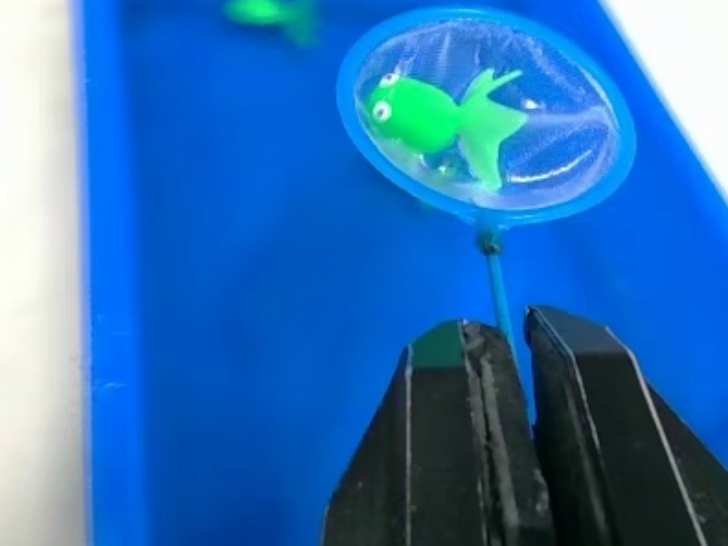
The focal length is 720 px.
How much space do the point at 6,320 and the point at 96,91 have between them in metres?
0.07

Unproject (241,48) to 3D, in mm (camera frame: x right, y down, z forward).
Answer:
(-48, -89, 298)

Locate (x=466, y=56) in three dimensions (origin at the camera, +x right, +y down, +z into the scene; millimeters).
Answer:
(28, -59, 196)

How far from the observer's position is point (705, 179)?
223mm

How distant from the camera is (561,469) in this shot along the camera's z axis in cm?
6.3

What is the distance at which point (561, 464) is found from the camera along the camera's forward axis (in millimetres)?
63

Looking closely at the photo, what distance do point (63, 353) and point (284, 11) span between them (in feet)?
0.55

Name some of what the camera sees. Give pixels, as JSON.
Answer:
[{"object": "net", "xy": [488, 116]}]

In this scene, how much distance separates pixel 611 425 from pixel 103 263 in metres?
0.14

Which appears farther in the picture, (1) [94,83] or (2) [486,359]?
(1) [94,83]

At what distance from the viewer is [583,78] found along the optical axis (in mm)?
192

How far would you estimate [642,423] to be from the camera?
0.06 m

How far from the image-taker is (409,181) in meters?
0.17

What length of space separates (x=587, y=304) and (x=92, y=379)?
169 mm

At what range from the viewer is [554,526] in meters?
0.06

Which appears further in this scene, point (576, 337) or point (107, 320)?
point (107, 320)

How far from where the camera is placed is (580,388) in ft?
0.22
